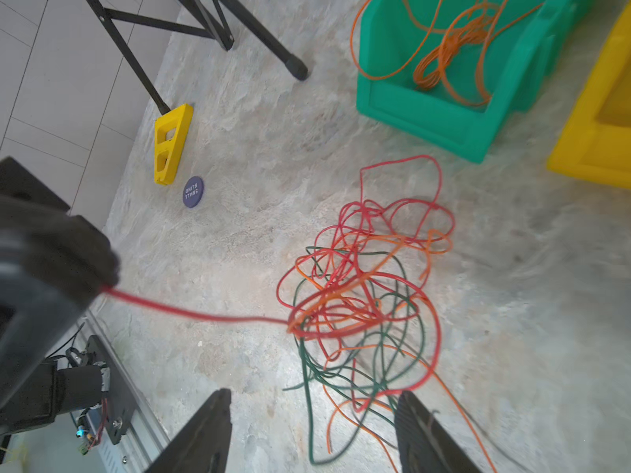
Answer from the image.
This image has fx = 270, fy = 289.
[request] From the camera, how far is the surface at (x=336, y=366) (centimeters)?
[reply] Roughly 25.1 centimeters.
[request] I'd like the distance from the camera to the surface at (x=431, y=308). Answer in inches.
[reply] Roughly 8.7 inches.
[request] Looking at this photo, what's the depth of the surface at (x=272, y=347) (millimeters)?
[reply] Roughly 294 millimeters.
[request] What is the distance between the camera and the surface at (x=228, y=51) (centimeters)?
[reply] Roughly 45.8 centimeters.
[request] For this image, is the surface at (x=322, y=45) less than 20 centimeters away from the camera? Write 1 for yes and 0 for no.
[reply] 0
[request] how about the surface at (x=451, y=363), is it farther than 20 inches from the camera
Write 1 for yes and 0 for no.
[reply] 0
